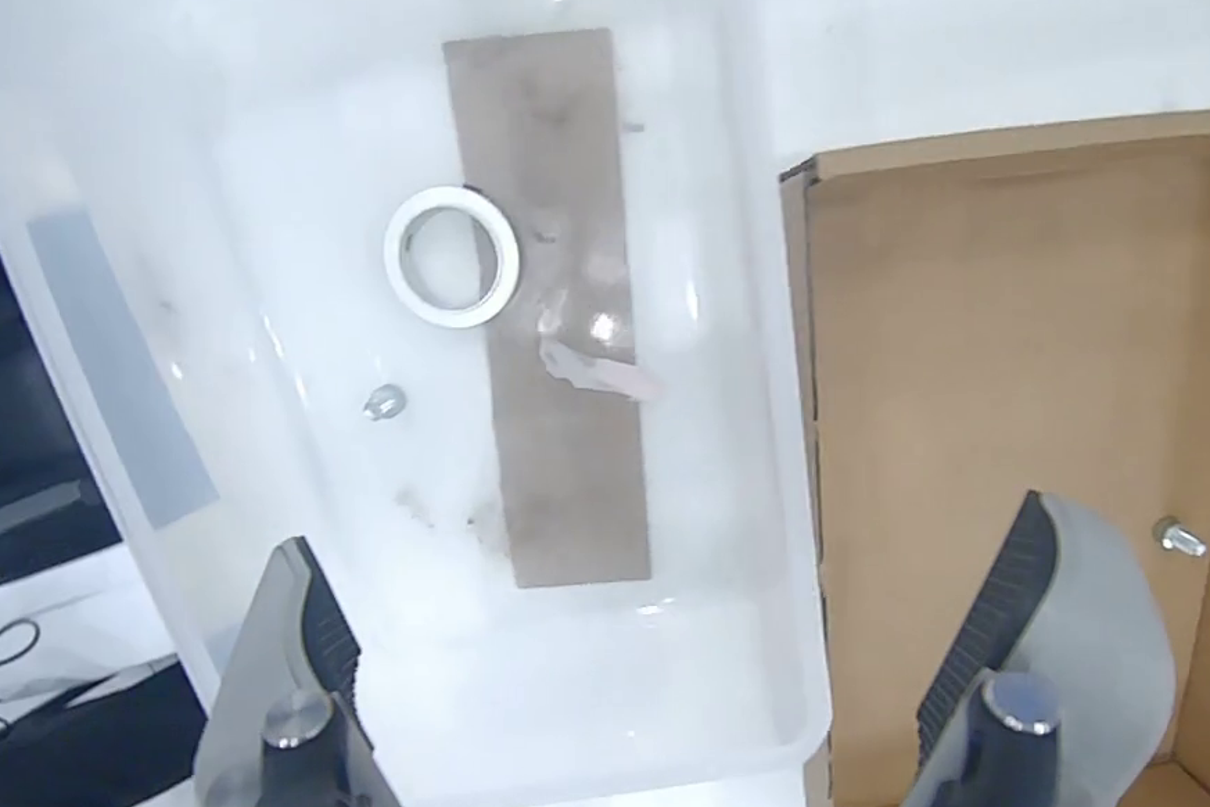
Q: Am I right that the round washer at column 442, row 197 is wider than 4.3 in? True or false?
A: False.
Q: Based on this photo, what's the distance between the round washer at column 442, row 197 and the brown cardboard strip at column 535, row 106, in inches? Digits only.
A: 1.8
